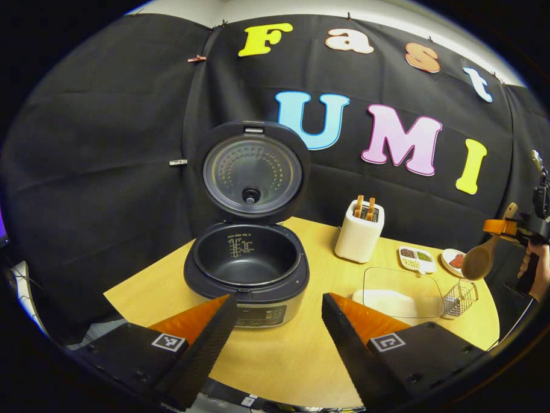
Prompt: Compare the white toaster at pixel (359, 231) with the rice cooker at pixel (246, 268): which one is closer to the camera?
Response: The rice cooker.

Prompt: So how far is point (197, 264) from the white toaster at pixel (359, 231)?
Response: Around 45 cm.

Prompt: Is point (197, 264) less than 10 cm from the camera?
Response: No.

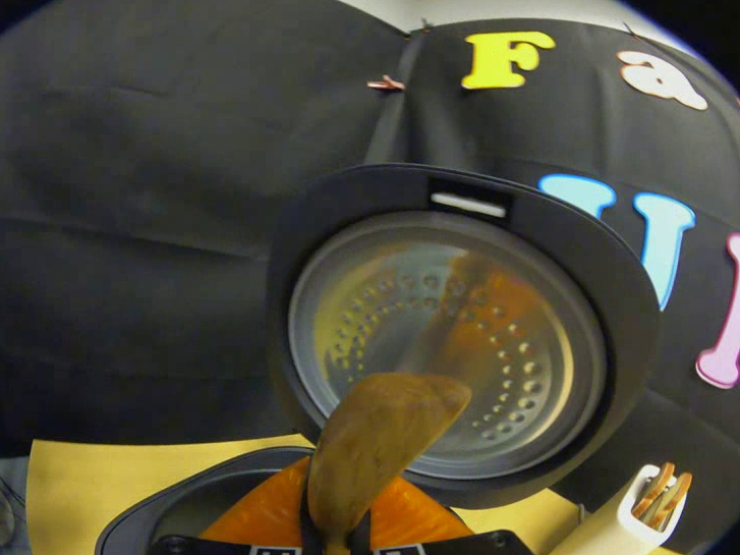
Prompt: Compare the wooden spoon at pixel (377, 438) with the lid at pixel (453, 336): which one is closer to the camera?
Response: The wooden spoon.

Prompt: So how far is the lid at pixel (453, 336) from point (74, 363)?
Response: Around 104 cm.

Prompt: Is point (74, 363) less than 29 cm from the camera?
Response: No.

